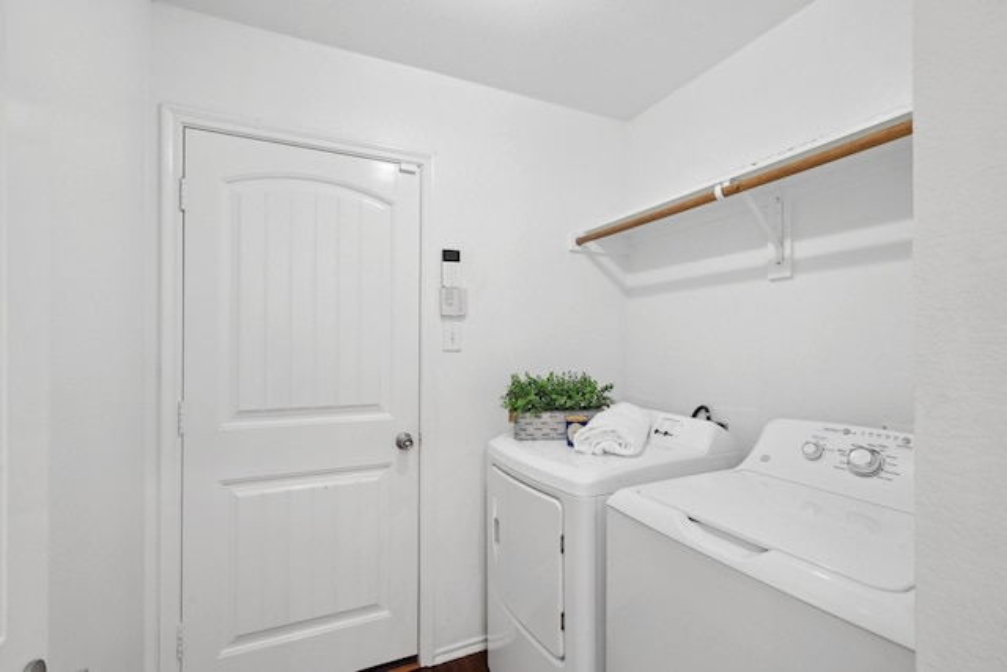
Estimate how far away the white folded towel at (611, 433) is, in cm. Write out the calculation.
Opposite edges: (574, 435), (649, 435)
Real size ≈ 26.7 cm
Size in the image = 649 − 574 = 75 px
Focal length ≈ 460 px
Depth = focal length × real size / size in the image = 460 × 26.7 / 75 = 163.8 cm
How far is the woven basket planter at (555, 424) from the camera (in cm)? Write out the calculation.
Opposite edges: (512, 418), (596, 414)
Real size ≈ 32.8 cm
Size in the image = √((596 − 512)² + (418 − 414)²) = 84 px
Depth = focal length × real size / size in the image = 460 × 32.8 / 84 = 179.6 cm
